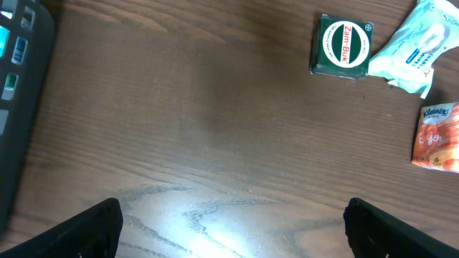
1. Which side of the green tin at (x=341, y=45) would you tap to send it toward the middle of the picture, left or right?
right
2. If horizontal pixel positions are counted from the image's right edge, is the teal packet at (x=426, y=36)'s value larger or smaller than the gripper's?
smaller
